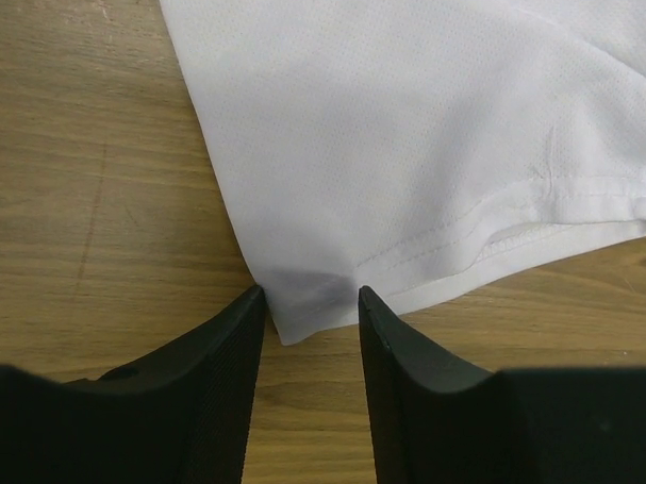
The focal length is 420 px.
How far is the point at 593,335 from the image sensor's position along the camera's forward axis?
0.190m

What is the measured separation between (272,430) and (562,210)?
0.148m

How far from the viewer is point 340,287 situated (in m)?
0.157

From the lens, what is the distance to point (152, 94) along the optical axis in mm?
125

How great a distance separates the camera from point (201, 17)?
0.394 ft

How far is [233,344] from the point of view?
0.325 feet

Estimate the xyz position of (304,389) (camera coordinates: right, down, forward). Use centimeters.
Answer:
(-0.7, 6.0, 16.9)

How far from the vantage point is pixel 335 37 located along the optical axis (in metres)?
0.129

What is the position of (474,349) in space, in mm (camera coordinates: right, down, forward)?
(66, 47, 180)

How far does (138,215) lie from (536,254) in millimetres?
152

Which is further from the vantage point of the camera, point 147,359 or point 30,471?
point 147,359

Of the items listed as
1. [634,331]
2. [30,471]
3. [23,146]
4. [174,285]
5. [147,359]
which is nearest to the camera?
[30,471]

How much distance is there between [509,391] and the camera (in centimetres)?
3.3

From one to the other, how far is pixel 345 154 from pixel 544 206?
84 mm

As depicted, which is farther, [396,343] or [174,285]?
[174,285]

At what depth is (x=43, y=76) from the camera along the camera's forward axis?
0.119m

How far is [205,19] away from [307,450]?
0.168 metres

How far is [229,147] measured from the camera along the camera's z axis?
5.24 inches

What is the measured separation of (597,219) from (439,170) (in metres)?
0.074

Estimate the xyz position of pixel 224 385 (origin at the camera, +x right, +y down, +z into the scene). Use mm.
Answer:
(-21, 31, 90)

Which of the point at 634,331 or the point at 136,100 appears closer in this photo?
the point at 136,100

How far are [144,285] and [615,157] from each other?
184mm

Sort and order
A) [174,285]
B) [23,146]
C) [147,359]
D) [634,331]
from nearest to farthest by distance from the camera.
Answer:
1. [147,359]
2. [23,146]
3. [174,285]
4. [634,331]
